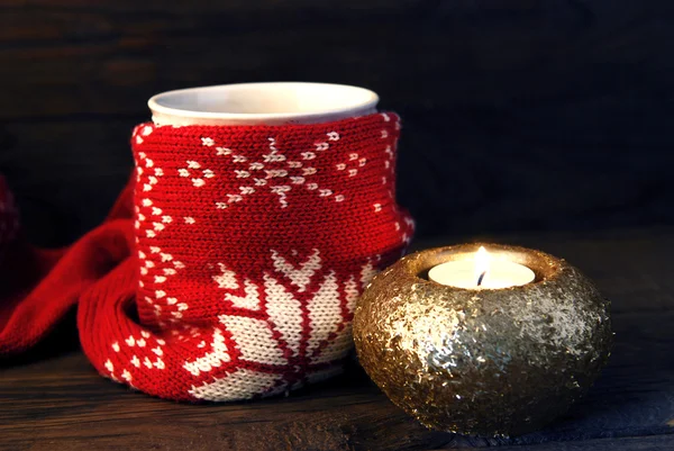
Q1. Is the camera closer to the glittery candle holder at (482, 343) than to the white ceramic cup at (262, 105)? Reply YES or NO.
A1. YES.

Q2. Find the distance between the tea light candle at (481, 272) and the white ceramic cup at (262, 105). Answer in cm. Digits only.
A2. 13.3

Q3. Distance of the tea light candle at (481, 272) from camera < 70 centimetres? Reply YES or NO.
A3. YES.

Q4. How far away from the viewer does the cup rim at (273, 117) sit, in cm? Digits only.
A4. 48.8

